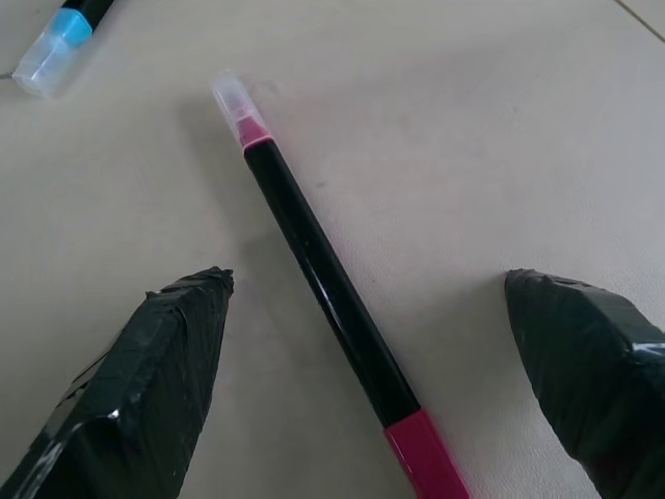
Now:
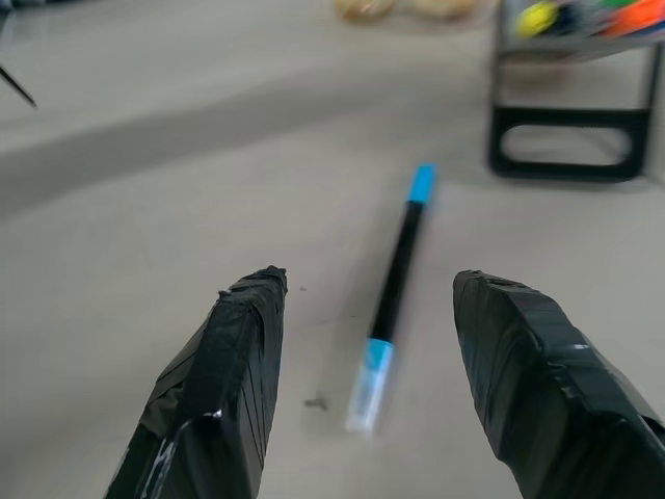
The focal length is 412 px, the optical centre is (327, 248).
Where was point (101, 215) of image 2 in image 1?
out of view
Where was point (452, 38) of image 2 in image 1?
out of view
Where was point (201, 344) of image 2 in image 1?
on the gripper
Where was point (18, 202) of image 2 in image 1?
out of view
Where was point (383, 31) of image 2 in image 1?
out of view
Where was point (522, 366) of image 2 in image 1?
on the gripper
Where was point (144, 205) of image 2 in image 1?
out of view
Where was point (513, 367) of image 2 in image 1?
on the gripper
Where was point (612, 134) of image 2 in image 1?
out of view
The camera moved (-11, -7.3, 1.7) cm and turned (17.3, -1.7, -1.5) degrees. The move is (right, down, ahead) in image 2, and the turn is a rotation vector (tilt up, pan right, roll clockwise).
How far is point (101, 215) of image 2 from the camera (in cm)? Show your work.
In image 1: out of view, so can't triangulate
Depth by eye ≈ 22.3 cm
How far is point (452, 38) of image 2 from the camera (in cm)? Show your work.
In image 1: out of view, so can't triangulate
Depth by eye ≈ 33.3 cm
